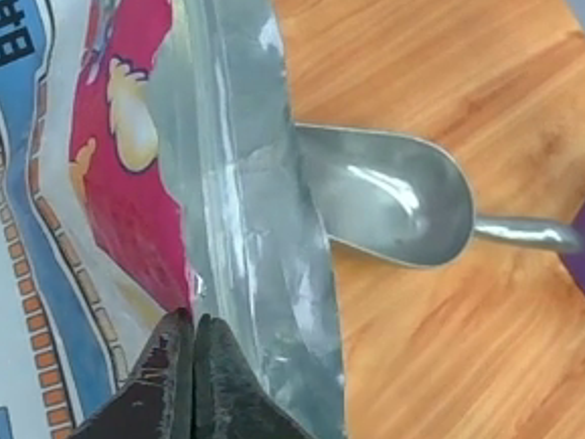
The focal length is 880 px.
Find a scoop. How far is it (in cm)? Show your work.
Location: (391, 193)
Edges: (430, 266), (443, 149)
Apparent size = sqrt((443 - 430)^2 + (266 - 149)^2) = 118 px
True size: about 7.2 cm
Distance = focal length * true size / apparent size = 880 * 7.2 / 118 = 53.7 cm
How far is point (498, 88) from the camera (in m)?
0.623
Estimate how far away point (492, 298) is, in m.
0.573
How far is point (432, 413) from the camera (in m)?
0.530
